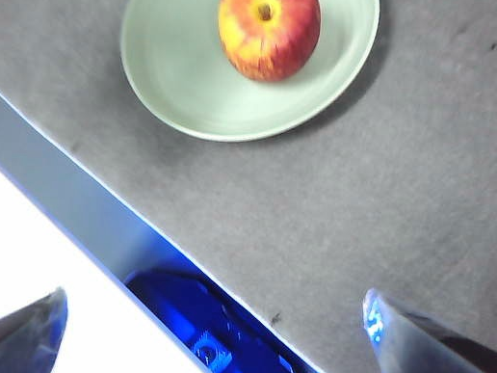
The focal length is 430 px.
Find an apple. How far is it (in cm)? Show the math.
Pixel: (268, 26)
Endpoints: (220, 35), (318, 35)
Size in pixels = 318 - 220 = 98 px
Physical size ≈ 6.6 cm
Distance from the camera = focal length * physical size / size in pixels = 430 * 6.6 / 98 = 29.0 cm
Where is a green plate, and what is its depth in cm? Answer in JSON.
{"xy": [180, 74], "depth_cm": 36.6}
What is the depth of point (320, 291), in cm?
29.7
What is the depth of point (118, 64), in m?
0.383
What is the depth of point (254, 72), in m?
0.310
